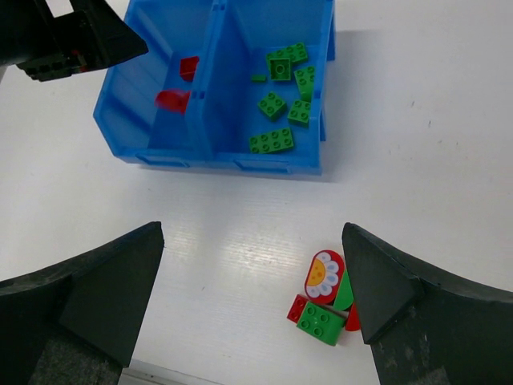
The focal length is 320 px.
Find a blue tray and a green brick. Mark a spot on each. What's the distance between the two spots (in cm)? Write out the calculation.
Blue tray: at (232, 34), depth ≈ 44.5 cm
Green brick: at (319, 322), depth ≈ 35.1 cm
Offset across the image ≈ 38.5 cm
Depth offset = 44.5 − 35.1 = 9.4 cm
Total distance = √(offset across the image² + depth offset²) = √(38.5² + 9.4²) = 39.6 cm
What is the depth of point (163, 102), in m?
0.476
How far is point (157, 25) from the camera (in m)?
0.501
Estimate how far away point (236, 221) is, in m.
0.445
